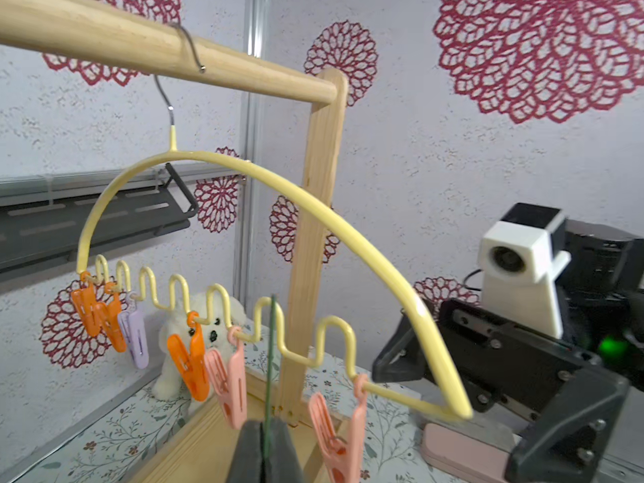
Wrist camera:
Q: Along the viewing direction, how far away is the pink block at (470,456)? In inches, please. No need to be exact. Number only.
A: 25
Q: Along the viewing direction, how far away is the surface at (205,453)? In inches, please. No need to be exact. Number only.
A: 22
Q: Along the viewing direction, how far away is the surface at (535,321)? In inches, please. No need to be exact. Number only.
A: 10
